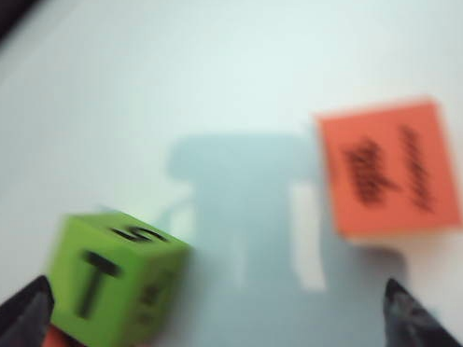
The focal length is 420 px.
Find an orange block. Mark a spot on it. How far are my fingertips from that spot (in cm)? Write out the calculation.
Where the fingertips would meet: pixel (214, 293), depth ~ 9.5 cm
Orange block: pixel (388, 170), depth ~ 17.4 cm
Ahead = object depth - fingertip depth = 17.4 - 9.5 = 7.9 cm
Right of the fingertips ~ 6.3 cm
Down from the fingertips ~ -1.9 cm
Total distance = sqrt(ahead**2 + right**2 + down**2) = sqrt(7.9**2 + 6.3**2 + (-1.9)**2) = 10.3 cm
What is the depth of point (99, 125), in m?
0.275
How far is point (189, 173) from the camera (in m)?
0.253
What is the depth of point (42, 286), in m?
0.088
